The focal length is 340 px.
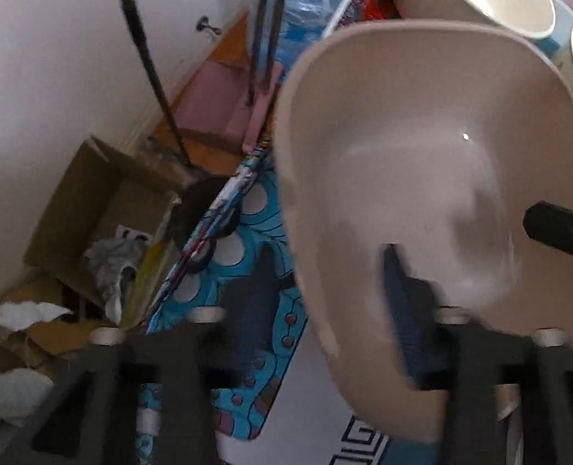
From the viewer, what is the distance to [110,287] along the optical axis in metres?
0.758

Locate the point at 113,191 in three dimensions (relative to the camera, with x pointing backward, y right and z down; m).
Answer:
(-0.783, -0.448, -0.090)

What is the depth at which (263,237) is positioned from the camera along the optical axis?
0.430 ft

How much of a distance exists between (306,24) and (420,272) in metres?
0.602

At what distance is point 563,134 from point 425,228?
75mm

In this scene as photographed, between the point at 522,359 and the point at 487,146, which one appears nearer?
the point at 522,359

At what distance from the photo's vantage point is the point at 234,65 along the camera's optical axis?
0.879 metres

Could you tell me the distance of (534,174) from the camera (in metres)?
0.119

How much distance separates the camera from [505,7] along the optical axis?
5.73 inches

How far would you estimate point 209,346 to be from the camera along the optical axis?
2.83 inches

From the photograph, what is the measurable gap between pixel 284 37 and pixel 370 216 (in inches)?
24.55

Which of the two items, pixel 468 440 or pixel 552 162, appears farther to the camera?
pixel 552 162

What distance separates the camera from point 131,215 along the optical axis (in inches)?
32.10

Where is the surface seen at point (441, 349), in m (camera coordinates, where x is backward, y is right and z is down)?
(-0.070, 0.035, 0.029)

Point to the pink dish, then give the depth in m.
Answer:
(417,182), 0.128 m

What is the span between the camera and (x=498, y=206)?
0.432 ft

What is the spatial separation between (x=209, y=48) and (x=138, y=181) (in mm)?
401

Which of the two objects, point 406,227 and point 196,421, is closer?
point 196,421
